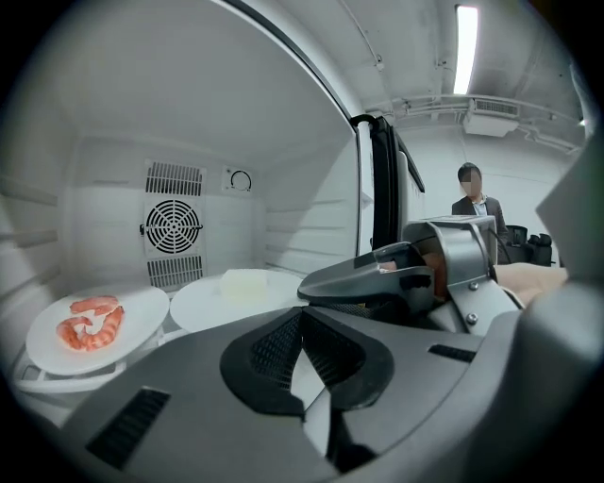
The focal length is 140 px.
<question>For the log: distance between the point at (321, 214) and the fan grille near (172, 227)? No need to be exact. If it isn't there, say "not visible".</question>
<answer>Roughly 9 inches.</answer>
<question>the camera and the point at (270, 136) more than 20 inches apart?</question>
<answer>No.</answer>
